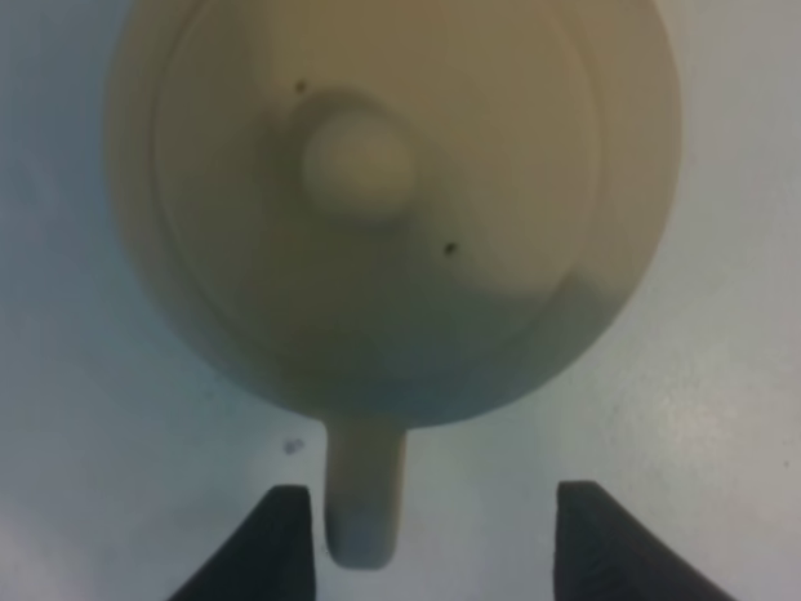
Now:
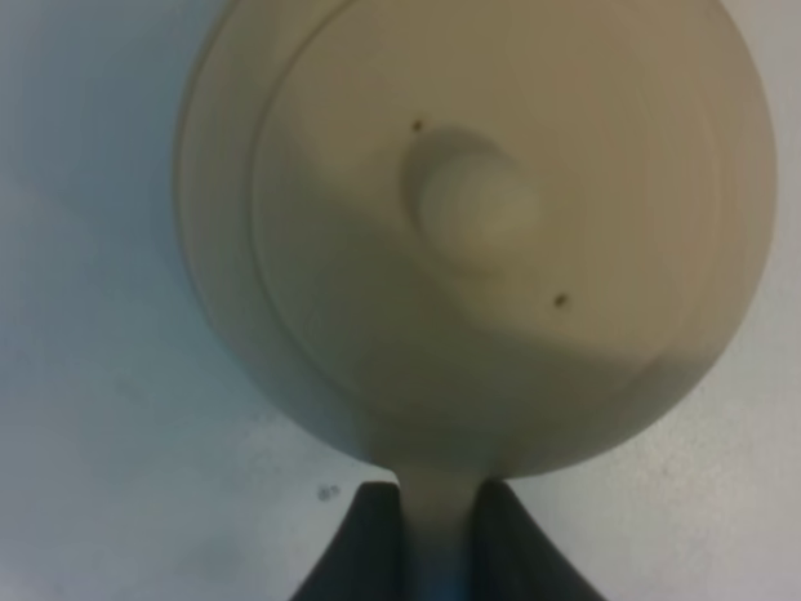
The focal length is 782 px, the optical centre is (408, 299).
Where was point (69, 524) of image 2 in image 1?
[52, 486]
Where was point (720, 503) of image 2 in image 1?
[676, 439]
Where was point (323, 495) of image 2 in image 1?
[289, 449]
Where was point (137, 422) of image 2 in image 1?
[108, 387]
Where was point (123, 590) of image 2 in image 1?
[108, 545]
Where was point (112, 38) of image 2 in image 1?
[52, 17]
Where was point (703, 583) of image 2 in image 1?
[664, 516]
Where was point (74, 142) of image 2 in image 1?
[24, 121]
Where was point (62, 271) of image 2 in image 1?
[24, 246]
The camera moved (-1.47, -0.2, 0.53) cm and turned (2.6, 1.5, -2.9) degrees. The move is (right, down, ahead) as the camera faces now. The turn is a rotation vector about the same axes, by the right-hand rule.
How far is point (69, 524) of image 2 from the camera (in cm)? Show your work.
In image 1: (52, 486)
Lens distortion: small
With the camera's turn undone = (52, 486) rotated by (-2.6, -1.5, 2.9) degrees = (12, 507)
Shift in x = 12 − 69 = -57 px
Pixels from centre = 12 − 408 = -396 px
Depth = (focal length × move right − pixels from centre × move ahead) ÷ shift = (782 × (-1.47) − (-396) × 0.53) ÷ (-57) = (-1149.54 − (-209.88)) ÷ (-57) = -939.66 ÷ (-57) = 16.5 cm
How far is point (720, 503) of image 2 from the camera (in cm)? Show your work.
In image 1: (676, 439)
Lens distortion: small
With the camera's turn undone = (676, 439) rotated by (-2.6, -1.5, 2.9) degrees = (647, 488)
Shift in x = 647 − 720 = -73 px
Pixels from centre = 647 − 408 = 239 px
Depth = (focal length × move right − pixels from centre × move ahead) ÷ shift = (782 × (-1.47) − 239 × 0.53) ÷ (-73) = (-1149.54 − 126.67) ÷ (-73) = -1276.21 ÷ (-73) = 17.5 cm
